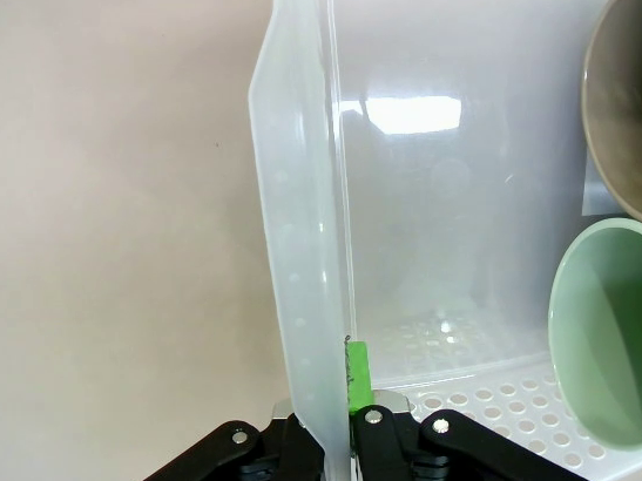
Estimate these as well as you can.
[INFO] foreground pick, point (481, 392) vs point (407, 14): point (407, 14)
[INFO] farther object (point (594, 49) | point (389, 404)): point (594, 49)
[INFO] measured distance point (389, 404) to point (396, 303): 88 millimeters
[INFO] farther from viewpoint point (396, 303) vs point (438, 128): point (396, 303)
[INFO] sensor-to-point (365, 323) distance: 198 millimeters
